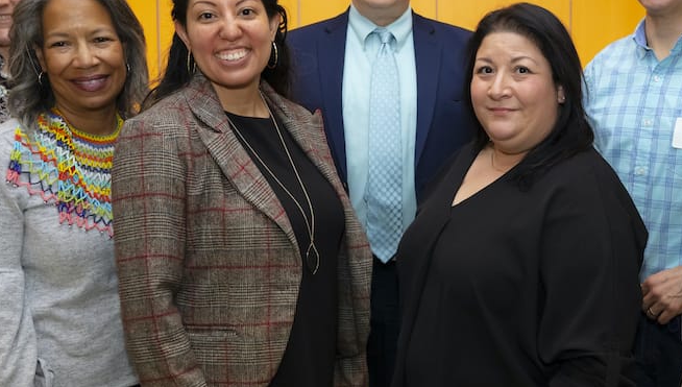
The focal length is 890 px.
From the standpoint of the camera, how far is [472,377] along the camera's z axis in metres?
1.79

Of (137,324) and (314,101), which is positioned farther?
(314,101)

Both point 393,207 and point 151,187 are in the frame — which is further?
point 393,207

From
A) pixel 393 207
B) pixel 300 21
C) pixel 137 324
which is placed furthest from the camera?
pixel 300 21

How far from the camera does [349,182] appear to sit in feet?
8.62

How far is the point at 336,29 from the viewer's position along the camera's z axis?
2.79 meters

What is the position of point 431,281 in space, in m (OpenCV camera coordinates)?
(0.19, 0.18, 1.87)

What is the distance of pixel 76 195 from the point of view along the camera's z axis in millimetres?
1858

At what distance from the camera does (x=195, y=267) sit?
70.0 inches

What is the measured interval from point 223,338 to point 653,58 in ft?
4.83

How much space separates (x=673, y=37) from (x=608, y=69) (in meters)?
0.19

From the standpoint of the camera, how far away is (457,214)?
1.89 meters

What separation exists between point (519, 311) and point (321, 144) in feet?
2.03

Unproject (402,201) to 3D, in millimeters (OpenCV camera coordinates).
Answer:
(180, 25, 2628)

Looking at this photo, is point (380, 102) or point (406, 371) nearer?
point (406, 371)

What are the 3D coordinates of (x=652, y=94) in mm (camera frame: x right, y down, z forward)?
(847, -269, 2415)

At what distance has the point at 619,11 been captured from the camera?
5.37 metres

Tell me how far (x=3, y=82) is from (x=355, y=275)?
46.2 inches

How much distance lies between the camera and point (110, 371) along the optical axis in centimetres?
190

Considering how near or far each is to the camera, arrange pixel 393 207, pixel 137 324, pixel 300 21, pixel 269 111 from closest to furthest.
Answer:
pixel 137 324 < pixel 269 111 < pixel 393 207 < pixel 300 21

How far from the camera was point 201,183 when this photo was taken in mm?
1769

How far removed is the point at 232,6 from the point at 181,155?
35 centimetres

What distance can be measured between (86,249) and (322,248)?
489mm
